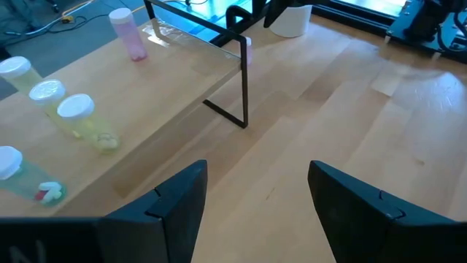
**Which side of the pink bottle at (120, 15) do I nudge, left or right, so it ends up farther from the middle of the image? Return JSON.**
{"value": "right"}

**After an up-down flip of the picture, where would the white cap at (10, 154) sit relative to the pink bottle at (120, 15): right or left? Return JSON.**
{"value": "left"}

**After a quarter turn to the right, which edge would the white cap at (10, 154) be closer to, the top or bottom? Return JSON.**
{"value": "top"}

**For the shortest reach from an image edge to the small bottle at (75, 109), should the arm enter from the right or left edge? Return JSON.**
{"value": "left"}

